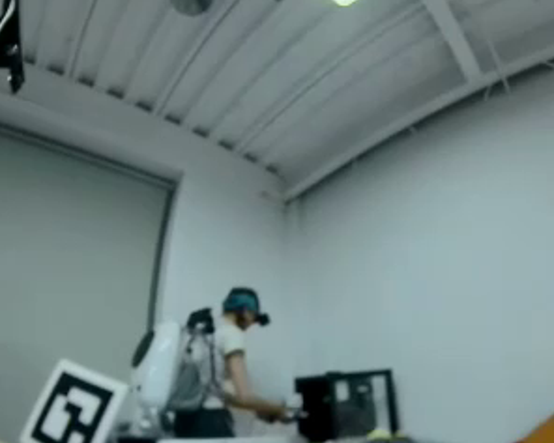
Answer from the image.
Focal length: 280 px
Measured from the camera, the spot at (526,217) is 1108 millimetres away.
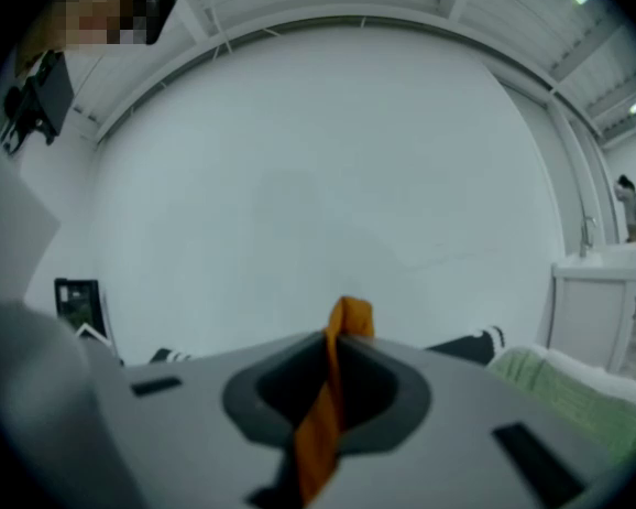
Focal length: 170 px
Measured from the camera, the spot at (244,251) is 578 millimetres away.
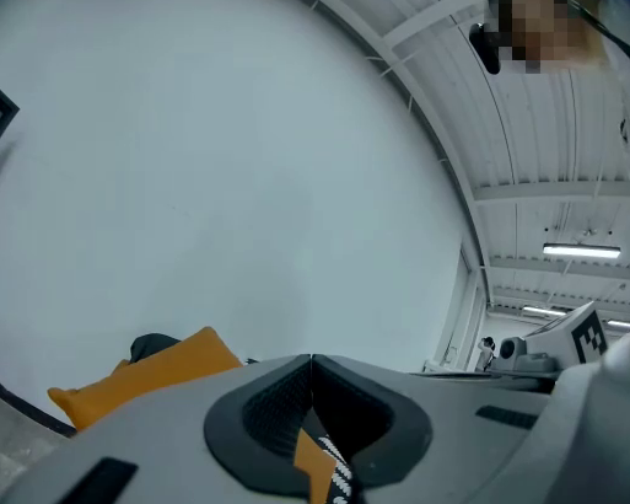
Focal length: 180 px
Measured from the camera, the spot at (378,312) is 1001 millimetres away.
